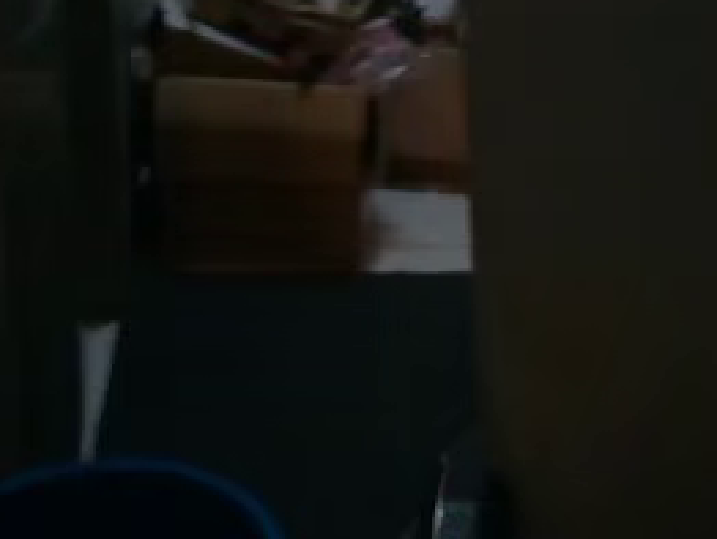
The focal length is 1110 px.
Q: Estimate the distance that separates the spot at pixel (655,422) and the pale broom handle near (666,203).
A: about 0.016 meters
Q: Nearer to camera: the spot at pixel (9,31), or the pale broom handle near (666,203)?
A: the pale broom handle near (666,203)
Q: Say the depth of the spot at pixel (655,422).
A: about 0.069 meters
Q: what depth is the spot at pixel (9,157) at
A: about 0.988 meters
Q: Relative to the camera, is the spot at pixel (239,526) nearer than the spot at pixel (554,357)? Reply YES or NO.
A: NO
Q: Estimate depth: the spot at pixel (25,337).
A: about 1.060 meters
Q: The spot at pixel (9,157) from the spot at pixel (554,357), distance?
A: about 0.973 meters
